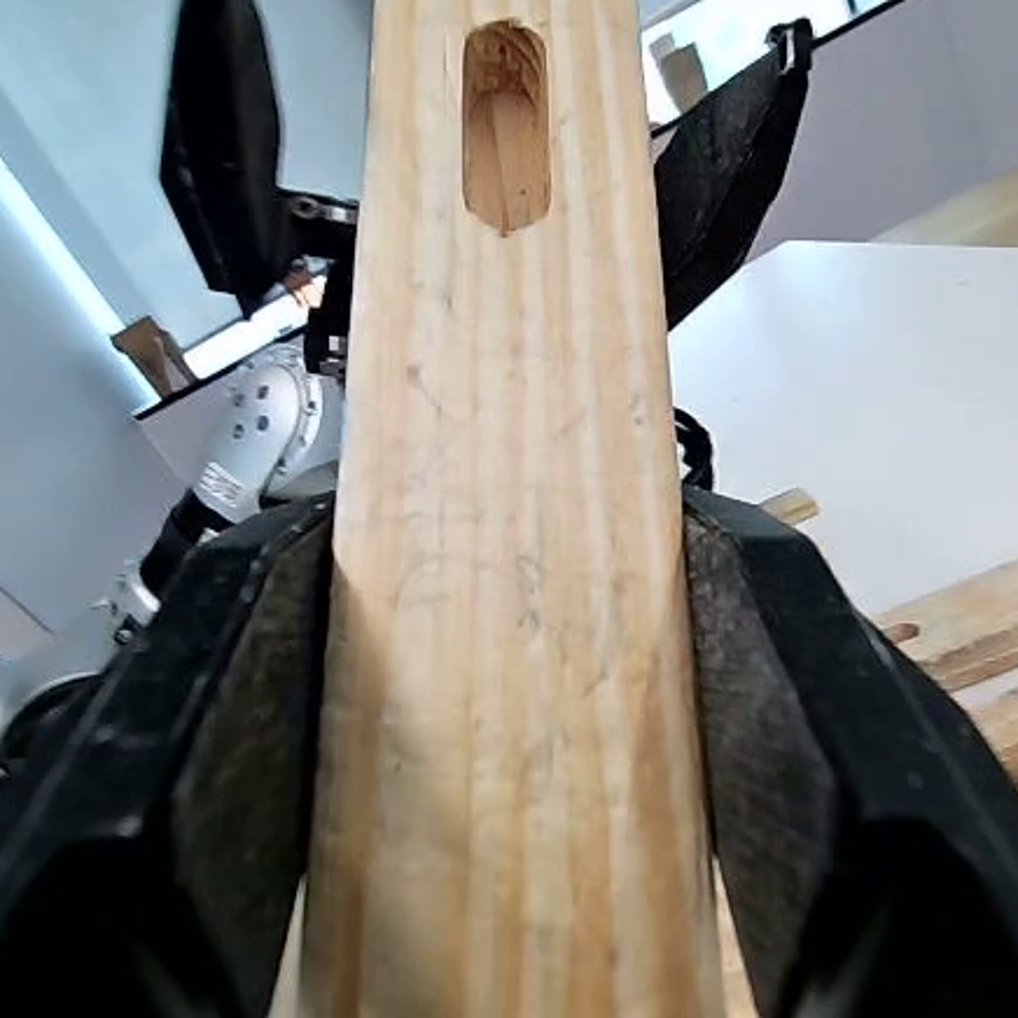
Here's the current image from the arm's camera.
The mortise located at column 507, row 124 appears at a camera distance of 10.9 centimetres.
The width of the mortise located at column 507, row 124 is 1.3 centimetres.
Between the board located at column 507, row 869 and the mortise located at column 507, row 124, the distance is 10.1 centimetres.
